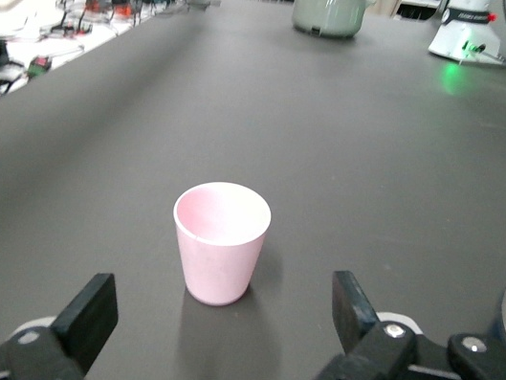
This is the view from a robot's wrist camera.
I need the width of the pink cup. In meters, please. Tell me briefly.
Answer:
0.066 m or so.
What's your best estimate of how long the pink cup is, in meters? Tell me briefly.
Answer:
Looks like 0.098 m.
